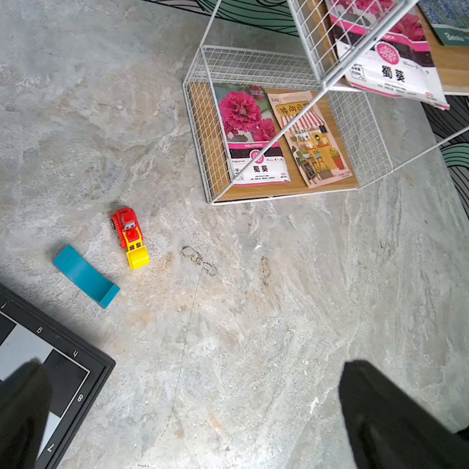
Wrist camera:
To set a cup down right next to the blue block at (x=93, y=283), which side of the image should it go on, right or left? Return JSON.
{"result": "left"}
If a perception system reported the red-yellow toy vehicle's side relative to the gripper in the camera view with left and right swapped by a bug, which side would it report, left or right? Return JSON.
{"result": "right"}
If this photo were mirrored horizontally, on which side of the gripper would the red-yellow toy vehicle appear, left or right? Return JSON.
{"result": "right"}
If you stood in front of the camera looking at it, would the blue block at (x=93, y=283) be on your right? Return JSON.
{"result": "yes"}
